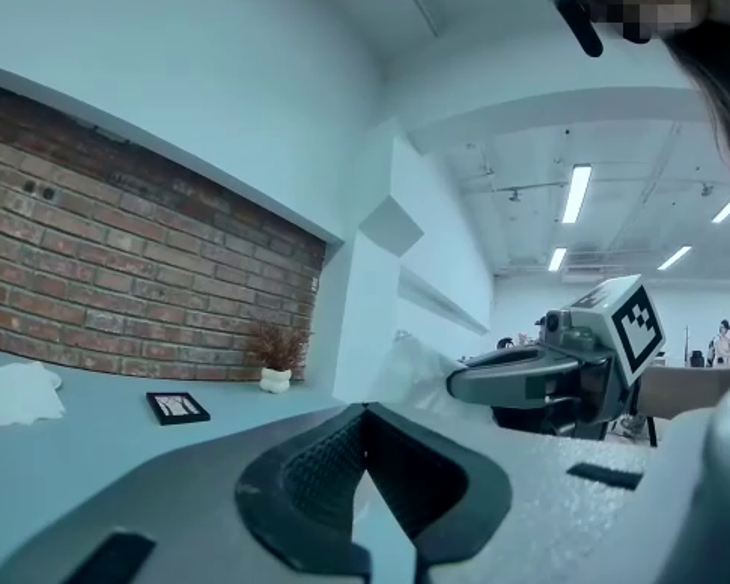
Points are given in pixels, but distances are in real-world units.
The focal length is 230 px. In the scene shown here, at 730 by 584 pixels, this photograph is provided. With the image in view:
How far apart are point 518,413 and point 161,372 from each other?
34.13 inches

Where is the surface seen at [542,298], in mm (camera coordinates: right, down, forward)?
(3820, 141, 4199)

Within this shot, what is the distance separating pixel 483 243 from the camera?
399.3cm

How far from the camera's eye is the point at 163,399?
40.3 centimetres

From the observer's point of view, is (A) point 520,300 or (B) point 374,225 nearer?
(B) point 374,225

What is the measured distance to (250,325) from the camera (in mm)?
806

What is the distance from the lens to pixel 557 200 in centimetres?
256.9

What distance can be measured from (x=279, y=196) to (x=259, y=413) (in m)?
0.715

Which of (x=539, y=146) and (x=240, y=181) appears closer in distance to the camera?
(x=240, y=181)

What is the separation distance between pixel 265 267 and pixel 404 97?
139.8cm

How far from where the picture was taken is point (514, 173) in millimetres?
2349

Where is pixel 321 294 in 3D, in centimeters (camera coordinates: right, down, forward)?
(-20.6, 1.0, 105.9)

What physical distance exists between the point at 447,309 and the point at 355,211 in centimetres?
205.9

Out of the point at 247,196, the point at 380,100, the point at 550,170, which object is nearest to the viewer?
the point at 247,196

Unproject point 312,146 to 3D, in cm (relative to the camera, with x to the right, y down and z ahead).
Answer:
(-22.7, -63.5, 87.9)

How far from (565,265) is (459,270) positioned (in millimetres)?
3477

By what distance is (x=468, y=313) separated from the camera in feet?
9.555

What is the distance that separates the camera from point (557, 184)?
226.9cm

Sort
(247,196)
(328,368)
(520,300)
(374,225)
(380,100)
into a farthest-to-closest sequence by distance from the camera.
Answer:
(520,300)
(380,100)
(374,225)
(328,368)
(247,196)

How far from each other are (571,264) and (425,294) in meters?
4.222

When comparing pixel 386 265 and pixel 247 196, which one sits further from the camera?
pixel 386 265

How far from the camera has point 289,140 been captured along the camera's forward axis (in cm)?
78.5

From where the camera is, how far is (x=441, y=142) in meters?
1.167
